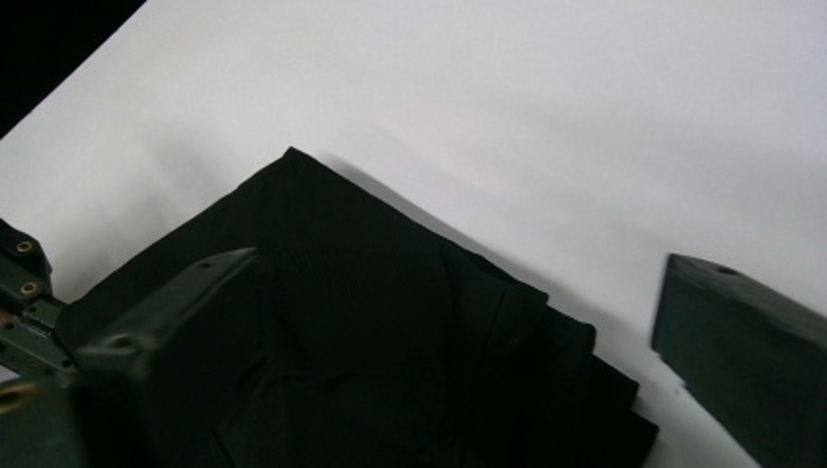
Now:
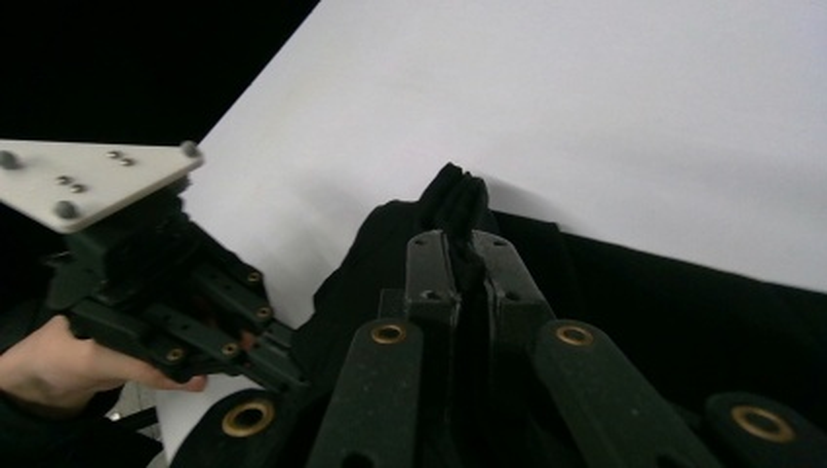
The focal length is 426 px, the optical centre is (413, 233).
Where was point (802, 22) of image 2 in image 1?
[643, 56]
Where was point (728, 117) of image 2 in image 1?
[567, 148]
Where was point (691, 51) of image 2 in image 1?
[547, 68]
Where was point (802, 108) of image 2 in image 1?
[629, 148]
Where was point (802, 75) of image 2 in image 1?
[634, 112]
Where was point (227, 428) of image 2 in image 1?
on the gripper
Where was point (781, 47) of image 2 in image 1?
[622, 79]
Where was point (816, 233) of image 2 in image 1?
[617, 284]
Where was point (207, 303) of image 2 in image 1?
out of view
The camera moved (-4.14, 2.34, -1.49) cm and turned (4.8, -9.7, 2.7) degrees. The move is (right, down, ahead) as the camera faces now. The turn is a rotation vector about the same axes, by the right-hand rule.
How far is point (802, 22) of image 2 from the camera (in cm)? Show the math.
In image 1: (643, 56)
Lens distortion: small
Without the rotation = (643, 56) rotated by (-4.8, 9.7, -2.7) degrees = (727, 66)
Disparity in x = 727 - 802 = -75 px
Pixels from centre = 727 - 413 = 314 px
Depth = (focal length * move right - pixels from centre * move ahead) / disparity = (426 * (-4.14) - 314 * (-1.49)) / (-75) = (-1763.64 - (-467.86)) / (-75) = -1295.78 / (-75) = 17.3 cm
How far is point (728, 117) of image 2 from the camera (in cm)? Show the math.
In image 1: (567, 148)
Lens distortion: small
Without the rotation = (567, 148) rotated by (-4.8, 9.7, -2.7) degrees = (648, 170)
Disparity in x = 648 - 728 = -80 px
Pixels from centre = 648 - 413 = 235 px
Depth = (focal length * move right - pixels from centre * move ahead) / disparity = (426 * (-4.14) - 235 * (-1.49)) / (-80) = (-1763.64 - (-350.15)) / (-80) = -1413.49 / (-80) = 17.7 cm
